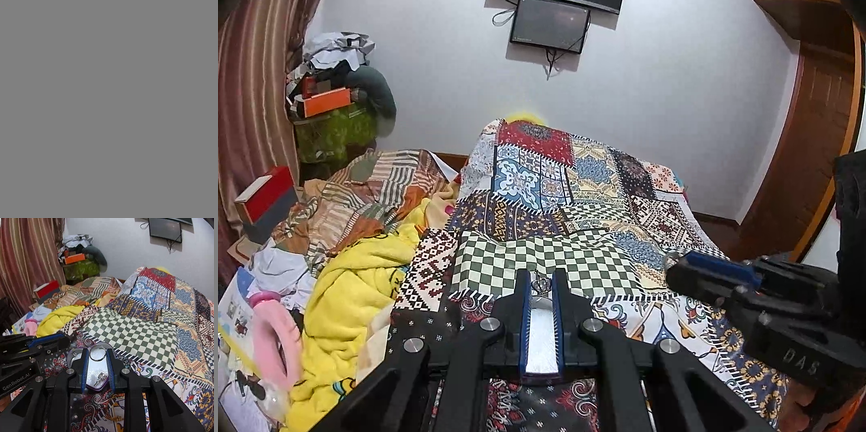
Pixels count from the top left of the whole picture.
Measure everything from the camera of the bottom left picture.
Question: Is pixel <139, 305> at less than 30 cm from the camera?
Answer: No

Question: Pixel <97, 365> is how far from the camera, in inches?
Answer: Approximately 7.4 in

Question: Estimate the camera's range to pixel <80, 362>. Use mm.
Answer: Approximately 91 mm

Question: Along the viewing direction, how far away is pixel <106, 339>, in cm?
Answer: Approximately 25.2 cm

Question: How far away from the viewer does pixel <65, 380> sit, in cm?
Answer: Approximately 6.3 cm

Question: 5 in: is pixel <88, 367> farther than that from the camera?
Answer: Yes

